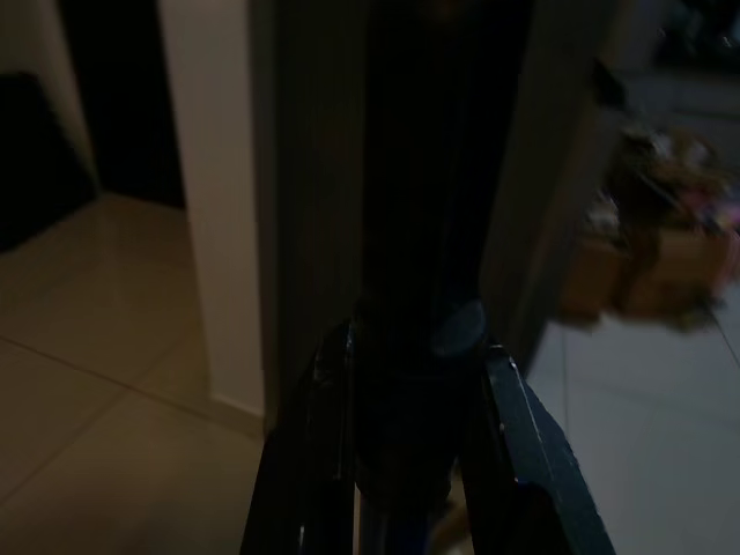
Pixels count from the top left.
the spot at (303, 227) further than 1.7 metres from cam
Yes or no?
No.
